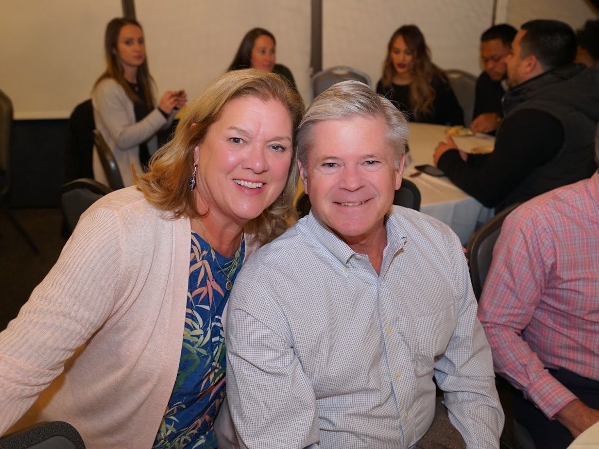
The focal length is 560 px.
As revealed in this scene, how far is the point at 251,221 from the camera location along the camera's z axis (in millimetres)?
1660

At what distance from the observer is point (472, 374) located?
5.06 feet

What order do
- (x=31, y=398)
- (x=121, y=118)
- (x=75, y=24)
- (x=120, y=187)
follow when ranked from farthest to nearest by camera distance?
(x=75, y=24) → (x=121, y=118) → (x=120, y=187) → (x=31, y=398)

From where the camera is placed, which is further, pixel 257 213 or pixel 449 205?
pixel 449 205

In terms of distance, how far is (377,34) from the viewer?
588cm

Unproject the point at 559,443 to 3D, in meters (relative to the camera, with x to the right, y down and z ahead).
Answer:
(0.76, 0.64, 1.62)

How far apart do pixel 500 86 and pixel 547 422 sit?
11.8 ft

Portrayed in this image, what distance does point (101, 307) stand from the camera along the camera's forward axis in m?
1.21

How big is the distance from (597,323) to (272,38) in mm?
3484

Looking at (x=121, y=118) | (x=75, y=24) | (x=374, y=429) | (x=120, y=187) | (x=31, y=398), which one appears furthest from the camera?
(x=75, y=24)

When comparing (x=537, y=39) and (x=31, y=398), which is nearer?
(x=31, y=398)

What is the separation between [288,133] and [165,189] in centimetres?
35

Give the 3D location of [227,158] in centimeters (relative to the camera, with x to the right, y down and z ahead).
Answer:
(-18, -17, 140)

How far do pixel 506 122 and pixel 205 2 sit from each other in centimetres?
383

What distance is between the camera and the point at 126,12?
5344 millimetres

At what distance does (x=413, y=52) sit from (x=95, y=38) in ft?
9.92

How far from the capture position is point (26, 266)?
433 cm

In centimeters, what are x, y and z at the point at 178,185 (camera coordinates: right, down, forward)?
(-31, -10, 144)

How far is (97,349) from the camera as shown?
136 cm

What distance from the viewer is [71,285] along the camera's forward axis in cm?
116

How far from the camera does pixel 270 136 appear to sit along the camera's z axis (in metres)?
1.41

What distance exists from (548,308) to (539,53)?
1605 millimetres

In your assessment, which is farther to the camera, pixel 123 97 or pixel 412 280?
pixel 123 97
